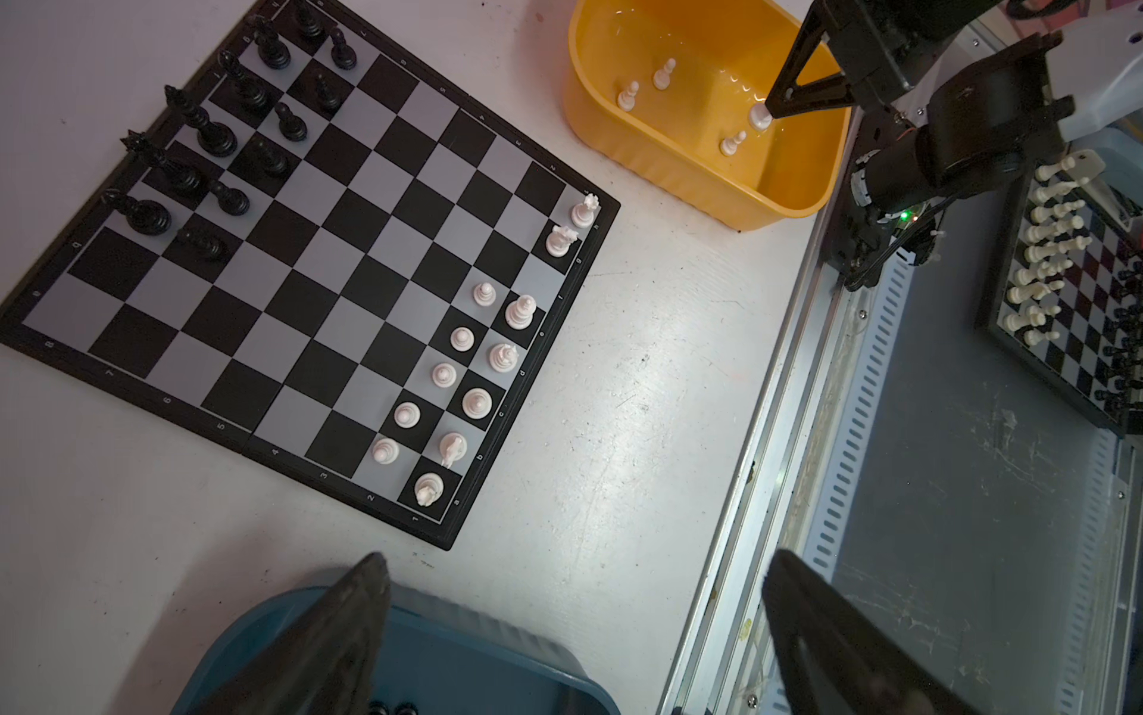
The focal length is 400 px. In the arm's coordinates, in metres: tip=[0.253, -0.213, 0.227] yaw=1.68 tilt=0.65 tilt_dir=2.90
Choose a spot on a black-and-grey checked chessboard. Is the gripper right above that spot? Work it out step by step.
Black-and-grey checked chessboard: pixel (275, 346)
Spot straight below the gripper: (495, 463)
Error right in the image ≈ -0.143 m
Error up in the image ≈ 0.076 m
Image right, in the arm's axes = (cos(yaw), sin(yaw)) = (cos(1.68), sin(1.68)) = (-0.109, 0.994)
Image up, in the arm's axes = (-sin(yaw), cos(yaw)) = (-0.994, -0.109)
Move = error right × image right + error up × image up = -0.143 × (-0.109, 0.994) + 0.076 × (-0.994, -0.109) = (-0.060, -0.150) m
Target = tip + move = (0.253, -0.213) + (-0.060, -0.150) = (0.193, -0.363) m
Length of the move = √((-0.060)² + (-0.150)²) = 0.162 m
Lined up (within 0.02 m)? 0.162 ≥ 0.02, so no
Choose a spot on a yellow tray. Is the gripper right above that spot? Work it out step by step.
Yellow tray: pixel (728, 40)
Spot straight below the gripper: (495, 463)
Error right in the image ≈ 0.200 m
Error up in the image ≈ 0.352 m
Image right, in the arm's axes = (cos(yaw), sin(yaw)) = (cos(1.68), sin(1.68)) = (-0.109, 0.994)
Image up, in the arm's axes = (-sin(yaw), cos(yaw)) = (-0.994, -0.109)
Move = error right × image right + error up × image up = 0.200 × (-0.109, 0.994) + 0.352 × (-0.994, -0.109) = (-0.372, 0.160) m
Target = tip + move = (0.253, -0.213) + (-0.372, 0.160) = (-0.119, -0.053) m
Length of the move = √((-0.372)² + 0.160²) = 0.405 m
Lined up (within 0.02 m)? 0.405 ≥ 0.02, so no
